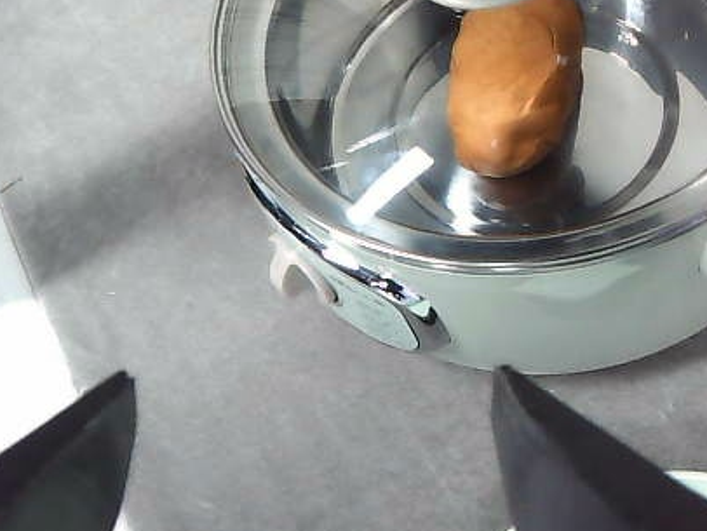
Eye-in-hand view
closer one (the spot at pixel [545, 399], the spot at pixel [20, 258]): The spot at pixel [545, 399].
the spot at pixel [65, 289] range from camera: 46.7 centimetres.
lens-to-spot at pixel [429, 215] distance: 38.4 centimetres.
